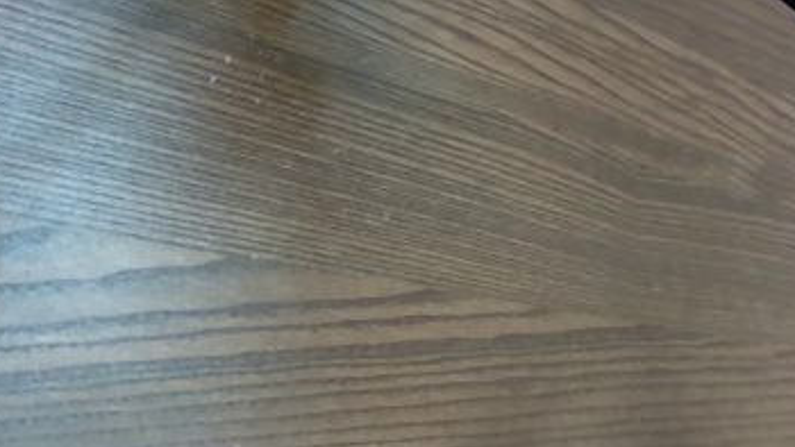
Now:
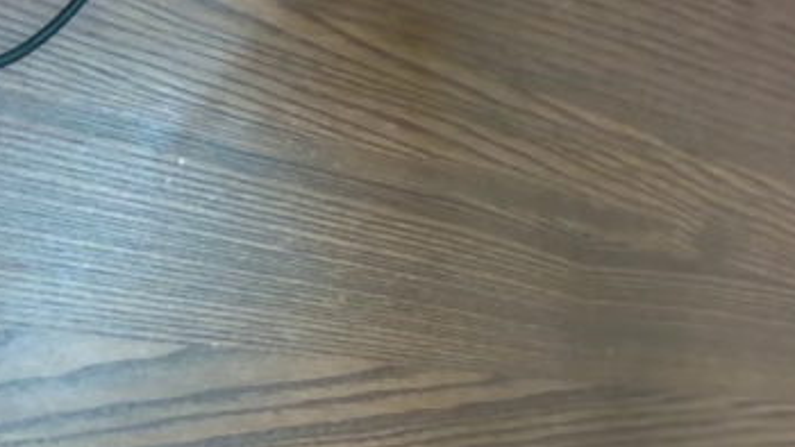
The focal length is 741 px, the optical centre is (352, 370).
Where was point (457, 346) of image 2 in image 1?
[501, 273]
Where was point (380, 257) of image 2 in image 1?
[428, 175]
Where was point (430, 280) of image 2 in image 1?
[478, 202]
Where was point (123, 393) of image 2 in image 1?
[160, 301]
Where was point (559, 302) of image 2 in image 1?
[608, 235]
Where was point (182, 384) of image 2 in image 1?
[220, 295]
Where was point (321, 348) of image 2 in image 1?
[362, 267]
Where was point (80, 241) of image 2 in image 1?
[120, 138]
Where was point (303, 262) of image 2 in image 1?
[348, 175]
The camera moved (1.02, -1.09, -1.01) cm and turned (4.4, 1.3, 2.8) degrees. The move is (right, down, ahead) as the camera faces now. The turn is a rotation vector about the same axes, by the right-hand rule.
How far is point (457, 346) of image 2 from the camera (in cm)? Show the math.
Same point in image 1: (501, 273)
Lens distortion: small
Without the rotation = (501, 273) rotated by (-4.4, -1.3, -2.8) degrees = (479, 324)
Parallax in x = 479 - 457 = 22 px
Pixels from centre = 479 - 352 = 127 px
Depth = (focal length * move right - pixels from centre * move ahead) / parallax = (741 * 1.02 - 127 * (-1.01)) / 22 = (755.82 - (-128.27)) / 22 = 884.09 / 22 = 40.2 cm
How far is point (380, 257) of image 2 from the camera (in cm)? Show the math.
Same point in image 1: (428, 175)
Lens distortion: small
Without the rotation = (428, 175) rotated by (-4.4, -1.3, -2.8) degrees = (402, 232)
Parallax in y = 232 - 257 = -25 px
Pixels from centre = 232 - 370 = -138 px
Depth = (focal length * move down - pixels from centre * move ahead) / parallax = (741 * (-1.09) - (-138) * (-1.01)) / (-25) = (-807.69 - 139.38) / (-25) = -947.07 / (-25) = 37.9 cm
